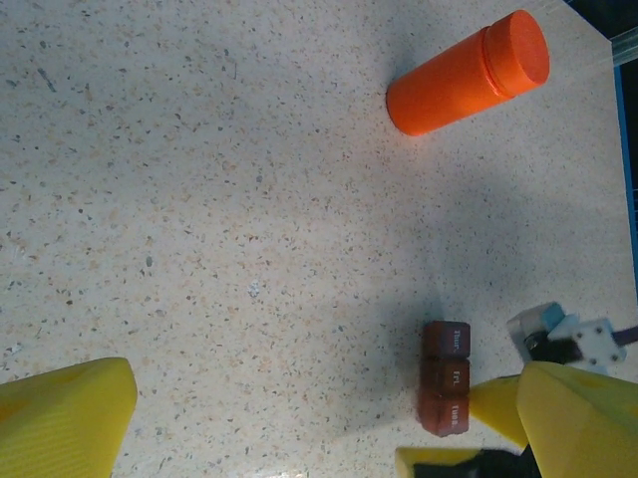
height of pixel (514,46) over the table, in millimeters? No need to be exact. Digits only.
109

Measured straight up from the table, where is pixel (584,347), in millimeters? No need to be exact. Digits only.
135

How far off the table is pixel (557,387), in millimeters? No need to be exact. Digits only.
184

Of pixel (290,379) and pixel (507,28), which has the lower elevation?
pixel (290,379)

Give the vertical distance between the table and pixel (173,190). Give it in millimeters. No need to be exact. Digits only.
0

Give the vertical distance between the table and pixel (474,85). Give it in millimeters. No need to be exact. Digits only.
79

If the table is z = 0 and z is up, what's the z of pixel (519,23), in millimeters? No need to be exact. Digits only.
110

